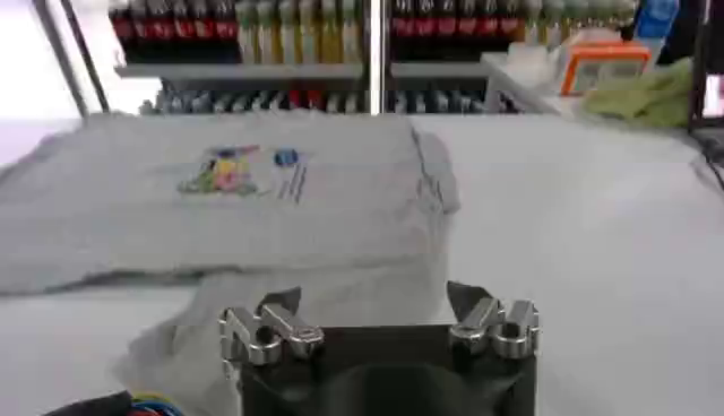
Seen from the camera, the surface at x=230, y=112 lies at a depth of 4.7 feet.
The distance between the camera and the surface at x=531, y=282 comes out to 1.1 feet.
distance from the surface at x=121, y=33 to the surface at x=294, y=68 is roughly 2.0 feet
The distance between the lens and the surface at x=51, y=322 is 0.9 feet.
